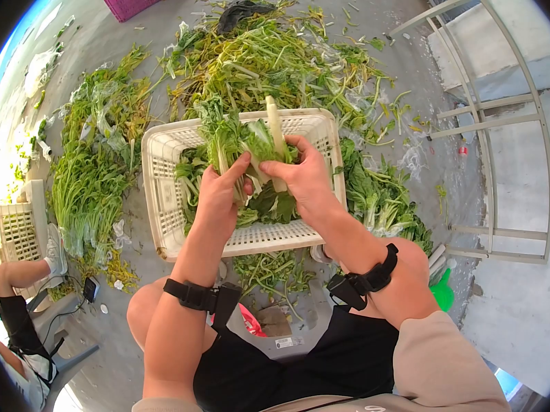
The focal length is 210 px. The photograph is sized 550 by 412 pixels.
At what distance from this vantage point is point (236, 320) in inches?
23.58

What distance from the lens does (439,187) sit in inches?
38.48

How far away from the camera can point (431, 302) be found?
238 mm

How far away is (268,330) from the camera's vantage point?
845mm

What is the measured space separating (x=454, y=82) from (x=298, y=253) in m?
1.455

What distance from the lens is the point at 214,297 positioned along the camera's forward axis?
0.274 meters

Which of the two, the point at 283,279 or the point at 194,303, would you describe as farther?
the point at 283,279

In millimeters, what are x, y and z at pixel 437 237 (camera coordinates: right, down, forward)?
(943, 184, 955)

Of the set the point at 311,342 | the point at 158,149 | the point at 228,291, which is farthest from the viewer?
the point at 158,149

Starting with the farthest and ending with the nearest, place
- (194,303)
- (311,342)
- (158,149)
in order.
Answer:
(158,149), (311,342), (194,303)

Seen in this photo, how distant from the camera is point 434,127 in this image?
924mm

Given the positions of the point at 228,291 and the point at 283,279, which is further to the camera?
the point at 283,279

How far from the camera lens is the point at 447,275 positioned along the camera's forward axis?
926 mm

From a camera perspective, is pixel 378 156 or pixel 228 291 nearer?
pixel 228 291

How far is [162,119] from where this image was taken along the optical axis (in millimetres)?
751

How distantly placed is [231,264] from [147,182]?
18.99 inches

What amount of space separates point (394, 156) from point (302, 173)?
84.2 centimetres

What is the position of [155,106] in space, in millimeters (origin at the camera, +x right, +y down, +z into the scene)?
(-520, -428, 734)

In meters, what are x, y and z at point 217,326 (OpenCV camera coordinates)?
(-0.088, 0.182, 0.274)

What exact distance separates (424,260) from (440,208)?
3.160 ft

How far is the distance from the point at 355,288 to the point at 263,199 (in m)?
0.203

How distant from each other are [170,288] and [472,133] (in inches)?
74.23

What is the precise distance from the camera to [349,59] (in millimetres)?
822
